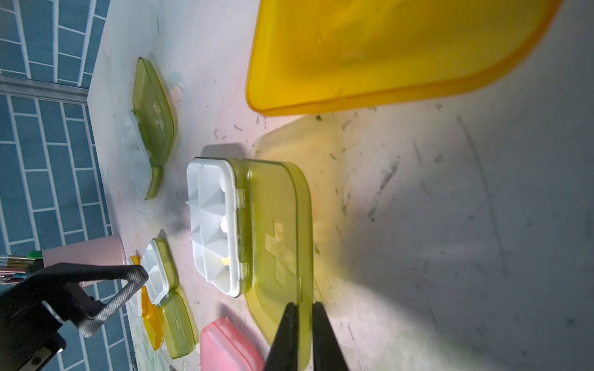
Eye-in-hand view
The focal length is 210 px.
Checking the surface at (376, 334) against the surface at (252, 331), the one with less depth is the surface at (376, 334).
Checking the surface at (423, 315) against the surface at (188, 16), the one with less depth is the surface at (423, 315).
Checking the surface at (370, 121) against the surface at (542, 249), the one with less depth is the surface at (542, 249).
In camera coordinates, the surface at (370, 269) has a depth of 3.9 inches.
